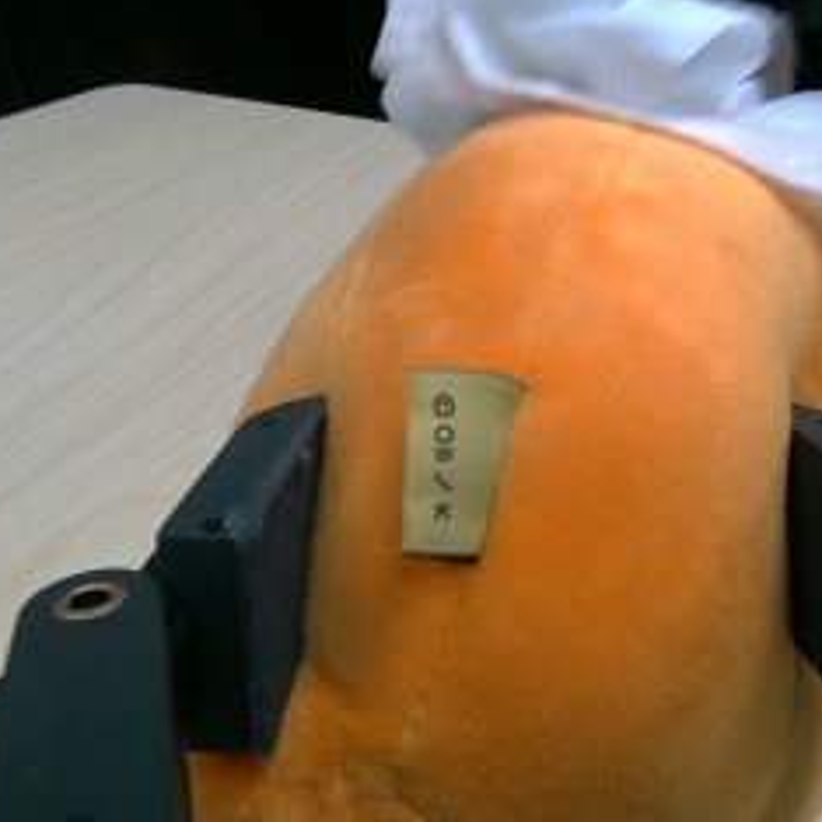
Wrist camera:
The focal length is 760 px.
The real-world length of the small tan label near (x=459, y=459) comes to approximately 0.018 m.
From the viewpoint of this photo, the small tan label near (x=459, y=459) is 0.076 m away.
